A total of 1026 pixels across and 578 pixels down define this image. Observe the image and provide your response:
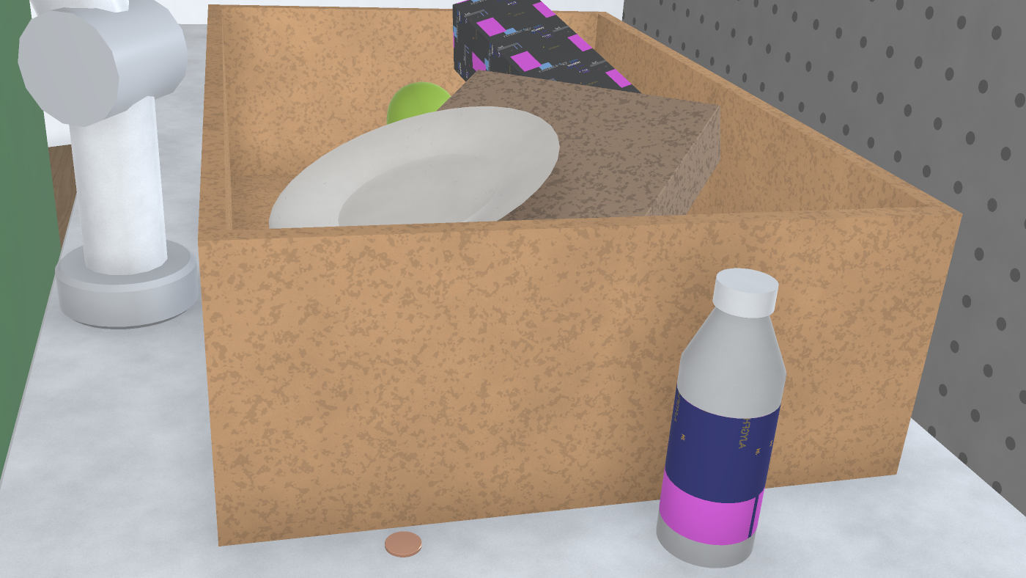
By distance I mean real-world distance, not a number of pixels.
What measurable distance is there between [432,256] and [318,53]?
588 millimetres

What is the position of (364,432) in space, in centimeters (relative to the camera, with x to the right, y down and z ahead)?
(-7.6, 7.3, 53.4)

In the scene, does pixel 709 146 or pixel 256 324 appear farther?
pixel 709 146

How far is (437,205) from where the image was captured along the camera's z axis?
0.637 meters

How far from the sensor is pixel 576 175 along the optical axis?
67.1 cm

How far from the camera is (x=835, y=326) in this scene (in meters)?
0.581

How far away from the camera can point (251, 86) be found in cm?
102.6

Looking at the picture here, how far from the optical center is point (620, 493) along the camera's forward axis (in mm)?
593

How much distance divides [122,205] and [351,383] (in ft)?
0.996

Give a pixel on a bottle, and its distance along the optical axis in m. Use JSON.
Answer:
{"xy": [723, 425], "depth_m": 0.514}

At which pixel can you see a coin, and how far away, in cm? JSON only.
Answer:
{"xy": [403, 544], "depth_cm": 54.9}

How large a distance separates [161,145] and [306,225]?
1.889ft

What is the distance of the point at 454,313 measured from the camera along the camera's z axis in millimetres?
519

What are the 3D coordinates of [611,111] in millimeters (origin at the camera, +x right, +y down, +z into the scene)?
(68, -123, 726)

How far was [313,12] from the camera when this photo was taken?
1011 mm

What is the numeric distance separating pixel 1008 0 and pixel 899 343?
1.945 feet

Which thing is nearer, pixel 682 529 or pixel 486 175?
pixel 682 529

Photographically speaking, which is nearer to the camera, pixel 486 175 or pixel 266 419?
pixel 266 419

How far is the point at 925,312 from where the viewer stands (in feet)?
1.947
